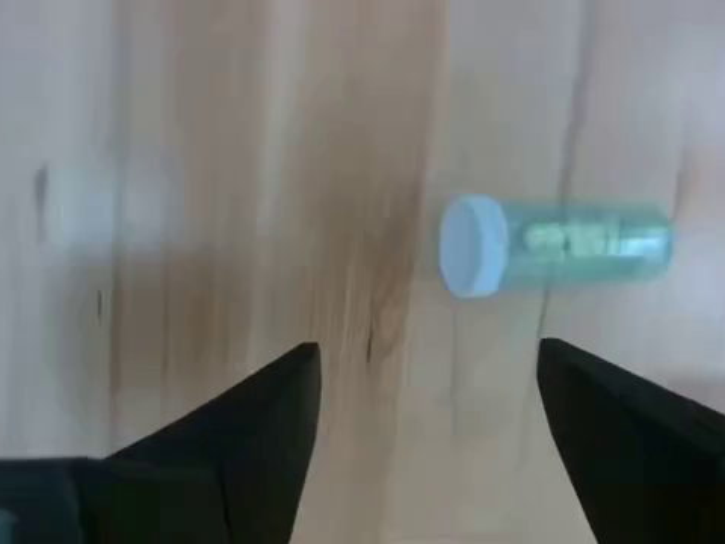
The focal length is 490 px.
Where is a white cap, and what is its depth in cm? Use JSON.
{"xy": [473, 244], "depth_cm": 13.7}
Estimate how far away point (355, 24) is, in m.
0.129
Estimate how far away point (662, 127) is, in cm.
15.5
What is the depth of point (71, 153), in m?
0.117
